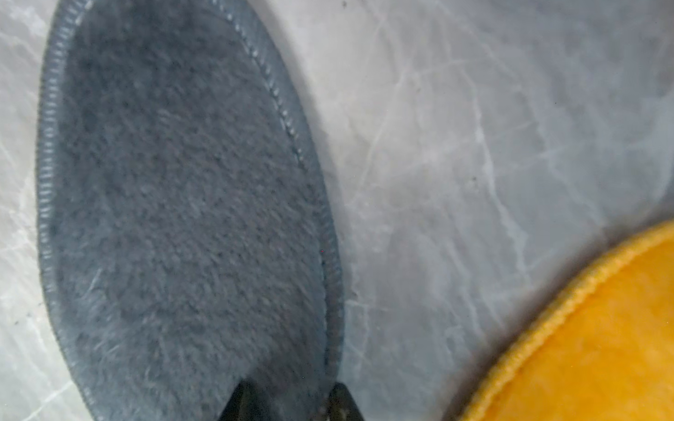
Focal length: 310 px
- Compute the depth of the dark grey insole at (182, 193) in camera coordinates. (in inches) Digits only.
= 3.2
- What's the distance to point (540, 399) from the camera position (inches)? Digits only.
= 3.9
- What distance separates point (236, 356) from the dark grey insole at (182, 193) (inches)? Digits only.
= 1.9
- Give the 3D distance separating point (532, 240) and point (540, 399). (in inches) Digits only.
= 1.7
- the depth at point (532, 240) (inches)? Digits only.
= 3.9
